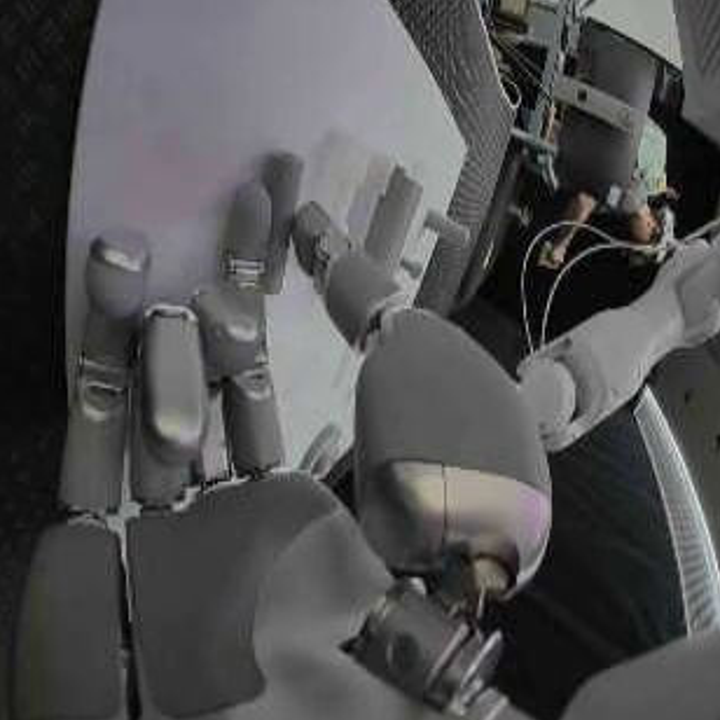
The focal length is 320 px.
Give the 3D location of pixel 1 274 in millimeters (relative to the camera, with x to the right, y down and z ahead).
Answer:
(-98, -14, 47)

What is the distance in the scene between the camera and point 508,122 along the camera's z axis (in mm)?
525

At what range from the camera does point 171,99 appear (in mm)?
67

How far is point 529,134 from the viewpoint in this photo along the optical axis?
0.97 meters

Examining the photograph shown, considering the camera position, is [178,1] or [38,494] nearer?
[178,1]

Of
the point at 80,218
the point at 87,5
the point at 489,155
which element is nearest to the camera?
the point at 87,5

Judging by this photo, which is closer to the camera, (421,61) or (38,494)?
(38,494)

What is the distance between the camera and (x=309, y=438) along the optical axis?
306mm

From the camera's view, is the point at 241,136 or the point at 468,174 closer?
the point at 241,136

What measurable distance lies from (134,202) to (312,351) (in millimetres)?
156

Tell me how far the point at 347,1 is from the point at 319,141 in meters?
0.06

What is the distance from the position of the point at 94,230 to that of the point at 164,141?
1.22 inches

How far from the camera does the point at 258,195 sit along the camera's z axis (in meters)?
0.11

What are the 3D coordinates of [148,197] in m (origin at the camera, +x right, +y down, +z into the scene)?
(-0.064, -0.039, 0.076)

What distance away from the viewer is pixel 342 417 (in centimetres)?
36.4

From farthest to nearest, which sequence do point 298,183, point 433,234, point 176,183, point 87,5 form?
point 433,234, point 298,183, point 176,183, point 87,5

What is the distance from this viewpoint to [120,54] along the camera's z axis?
4.8 centimetres

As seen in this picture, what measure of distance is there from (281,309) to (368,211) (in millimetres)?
68

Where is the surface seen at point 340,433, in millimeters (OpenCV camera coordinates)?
(-20, 65, 346)

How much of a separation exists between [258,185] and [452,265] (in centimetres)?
46.7

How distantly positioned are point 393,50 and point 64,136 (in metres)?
0.17

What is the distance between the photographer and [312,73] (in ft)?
0.35

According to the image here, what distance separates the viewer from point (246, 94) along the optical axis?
0.285 feet
